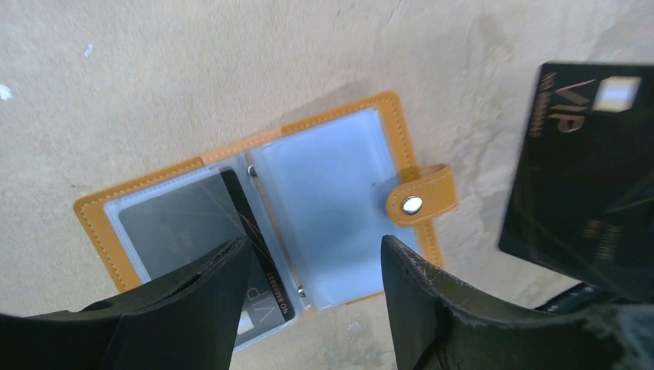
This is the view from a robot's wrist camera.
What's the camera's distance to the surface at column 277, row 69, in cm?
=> 16.5 centimetres
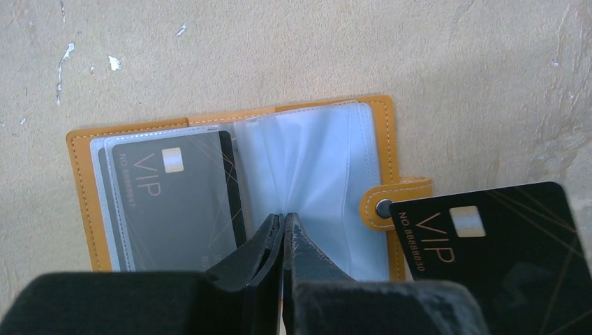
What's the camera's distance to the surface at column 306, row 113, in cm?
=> 14.7 centimetres
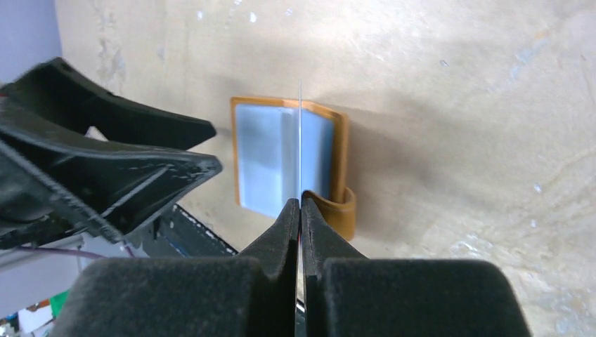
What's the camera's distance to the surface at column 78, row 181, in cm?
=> 17.9 centimetres
